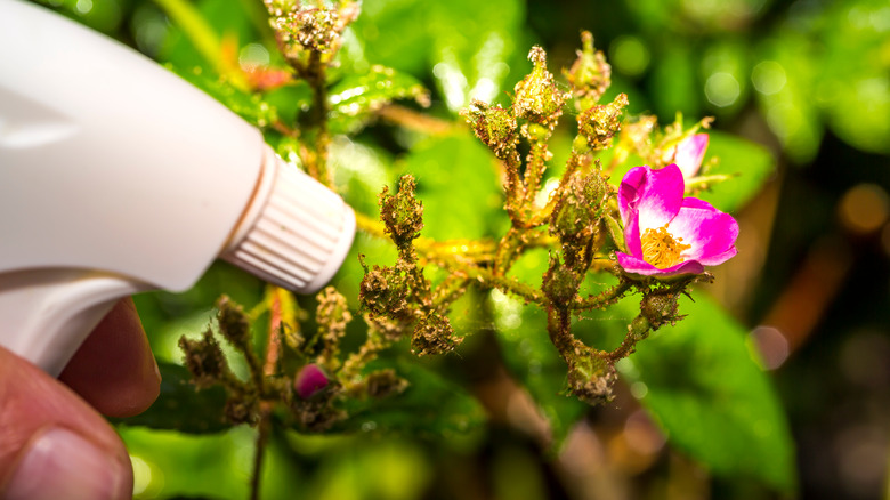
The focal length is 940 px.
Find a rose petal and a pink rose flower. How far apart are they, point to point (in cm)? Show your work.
Rose petal: pixel (654, 271), depth ≈ 12.8 cm
Pink rose flower: pixel (670, 226), depth ≈ 14.2 cm
Offset in the image plane ≈ 0.8 cm
Depth offset = 14.2 - 12.8 = 1.4 cm
Distance = √(offset in the image plane² + depth offset²) = √(0.8² + 1.4²) = 1.6 cm
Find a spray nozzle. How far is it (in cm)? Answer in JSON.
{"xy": [292, 230], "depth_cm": 13.8}
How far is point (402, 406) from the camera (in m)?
0.18
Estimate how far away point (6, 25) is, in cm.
12.4
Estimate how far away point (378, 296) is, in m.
0.14
